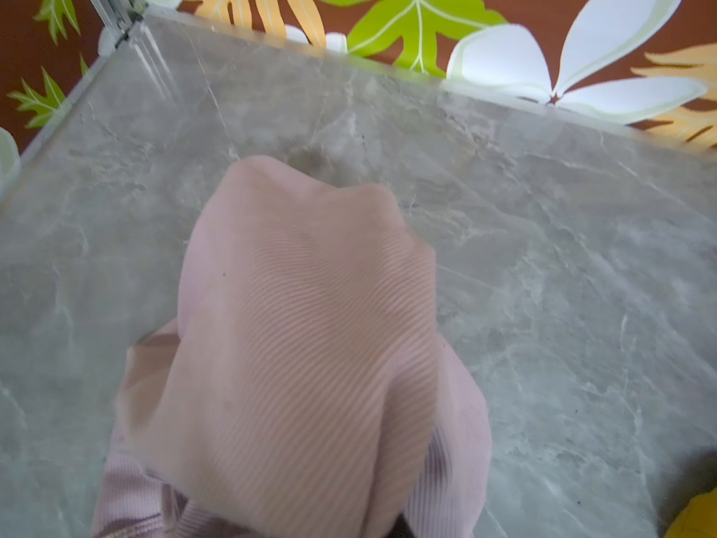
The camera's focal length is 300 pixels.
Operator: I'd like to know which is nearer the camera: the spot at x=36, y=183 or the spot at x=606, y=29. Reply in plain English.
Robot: The spot at x=36, y=183 is closest.
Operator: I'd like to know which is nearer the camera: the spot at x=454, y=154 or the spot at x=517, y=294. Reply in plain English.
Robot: The spot at x=517, y=294 is closest.
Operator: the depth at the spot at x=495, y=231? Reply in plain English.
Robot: Depth: 25.1 cm.
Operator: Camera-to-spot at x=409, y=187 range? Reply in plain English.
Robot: Its depth is about 25.5 cm.
